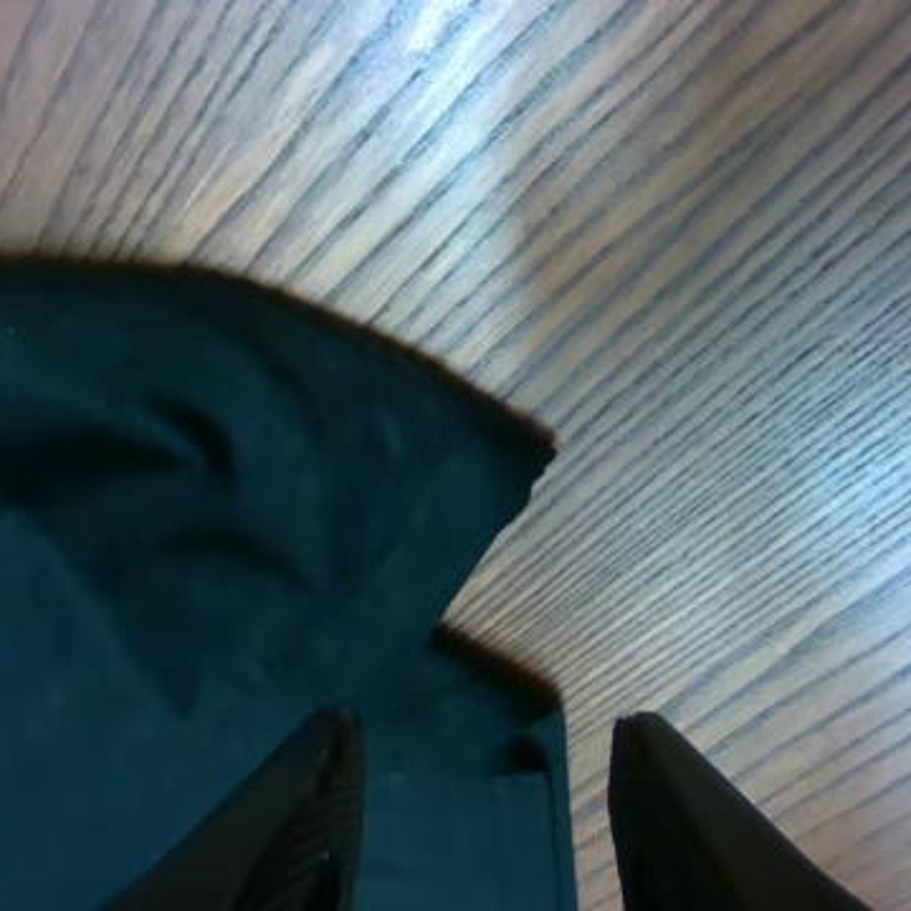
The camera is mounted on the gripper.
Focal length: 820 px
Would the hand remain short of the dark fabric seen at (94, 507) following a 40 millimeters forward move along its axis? Yes
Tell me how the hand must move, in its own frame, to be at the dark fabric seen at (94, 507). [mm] 99 millimeters to the left, 27 millimeters down, 109 millimeters forward
